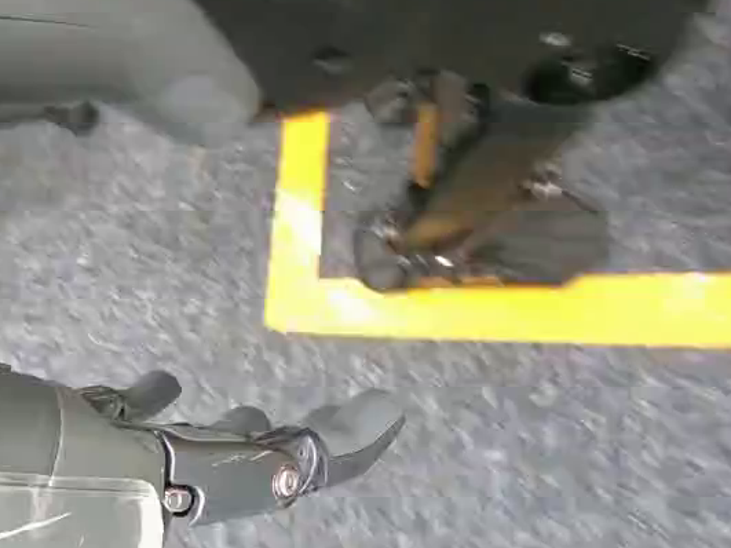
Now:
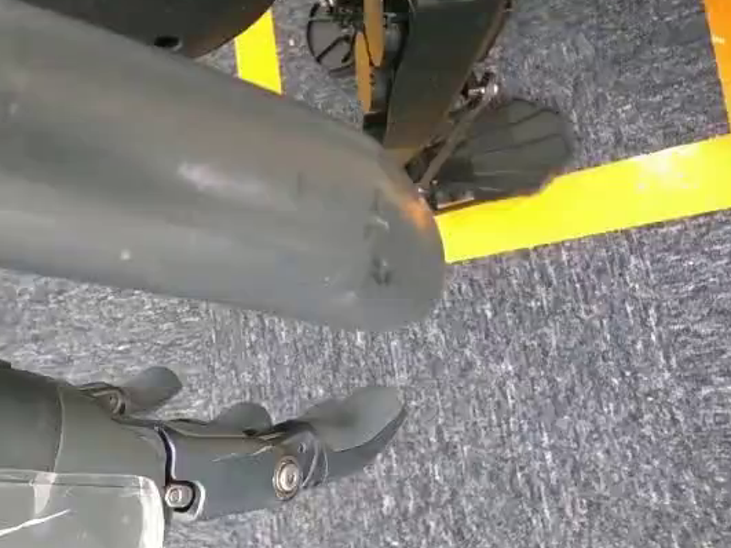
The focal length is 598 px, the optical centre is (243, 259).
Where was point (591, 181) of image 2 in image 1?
[619, 287]
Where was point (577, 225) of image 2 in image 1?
[596, 329]
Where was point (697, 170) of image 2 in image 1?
[729, 302]
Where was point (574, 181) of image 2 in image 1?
[602, 283]
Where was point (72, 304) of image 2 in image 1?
[73, 293]
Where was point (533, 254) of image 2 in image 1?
[546, 349]
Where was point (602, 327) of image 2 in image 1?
[602, 437]
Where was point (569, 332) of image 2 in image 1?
[567, 435]
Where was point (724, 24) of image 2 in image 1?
out of view
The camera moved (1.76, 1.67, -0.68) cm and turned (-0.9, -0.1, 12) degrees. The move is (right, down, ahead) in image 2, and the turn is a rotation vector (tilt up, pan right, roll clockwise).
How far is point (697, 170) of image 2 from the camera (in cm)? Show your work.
In image 1: (729, 302)
Lens distortion: small
With the camera's turn undone = (729, 302) rotated by (0.9, 0.1, -12) degrees = (728, 190)
Shift in x = 728 - 697 = 31 px
Pixels from centre = 728 - 243 = 485 px
Depth = (focal length * move right - pixels from centre * move ahead) / shift = (598 * 1.76 - 485 * (-0.68)) / 31 = (1052.48 - (-329.8)) / 31 = 1382.28 / 31 = 44.6 cm
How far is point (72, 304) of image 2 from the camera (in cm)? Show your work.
In image 1: (73, 293)
Lens distortion: small
With the camera's turn undone = (73, 293) rotated by (0.9, 0.1, -12) degrees = (84, 318)
Shift in y = 318 - 304 = 14 px
Pixels from centre = 318 - 259 = 59 px
Depth = (focal length * move down - pixels from centre * move ahead) / shift = (598 * 1.67 - 59 * (-0.68)) / 14 = (998.66 - (-40.12)) / 14 = 1038.78 / 14 = 74.2 cm
